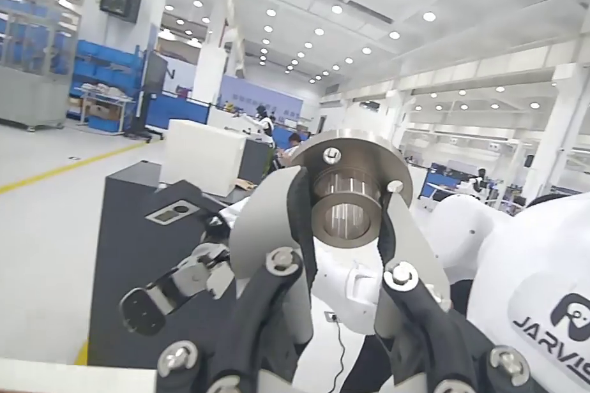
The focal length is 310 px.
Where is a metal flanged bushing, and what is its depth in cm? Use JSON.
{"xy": [350, 167], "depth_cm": 12.4}
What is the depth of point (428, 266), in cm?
9.4
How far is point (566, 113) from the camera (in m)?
5.367
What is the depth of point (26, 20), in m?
4.367
